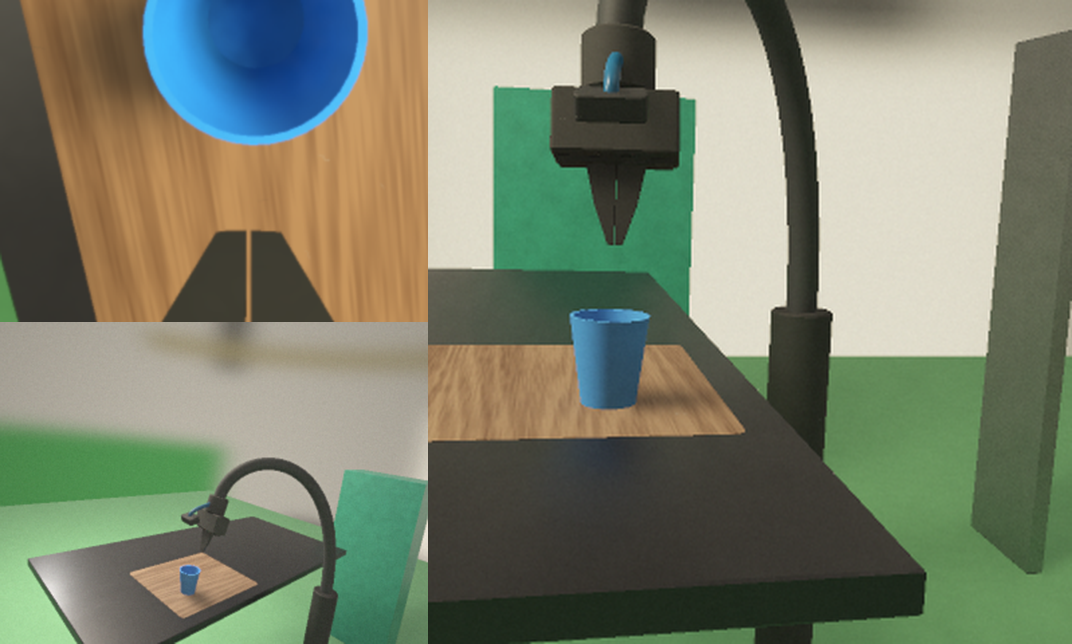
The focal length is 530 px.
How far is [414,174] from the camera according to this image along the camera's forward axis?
0.872 ft

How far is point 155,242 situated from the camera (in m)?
0.290

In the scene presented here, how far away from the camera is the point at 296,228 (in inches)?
11.06

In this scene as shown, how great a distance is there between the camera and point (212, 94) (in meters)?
0.204

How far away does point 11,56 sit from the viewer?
0.263 m
